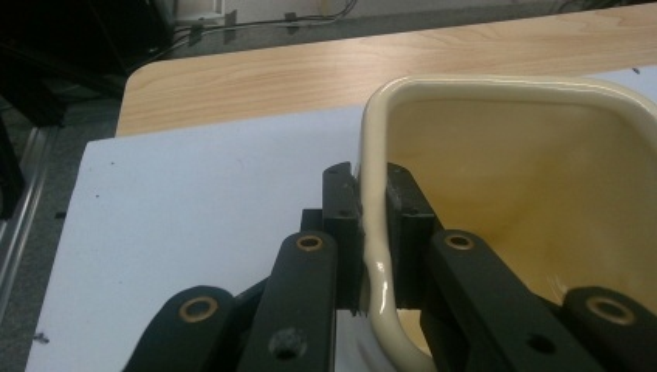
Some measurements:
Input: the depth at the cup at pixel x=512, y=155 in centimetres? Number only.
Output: 15.2
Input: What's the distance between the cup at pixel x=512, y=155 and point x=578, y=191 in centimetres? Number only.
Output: 3.3
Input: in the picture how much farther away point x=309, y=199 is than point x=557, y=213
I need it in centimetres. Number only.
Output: 3.9
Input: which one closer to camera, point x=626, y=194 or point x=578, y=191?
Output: point x=626, y=194
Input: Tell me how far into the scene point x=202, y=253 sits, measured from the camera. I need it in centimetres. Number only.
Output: 18.6
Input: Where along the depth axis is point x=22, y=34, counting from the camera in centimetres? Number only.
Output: 94.4
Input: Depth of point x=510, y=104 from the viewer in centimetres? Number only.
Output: 12.8
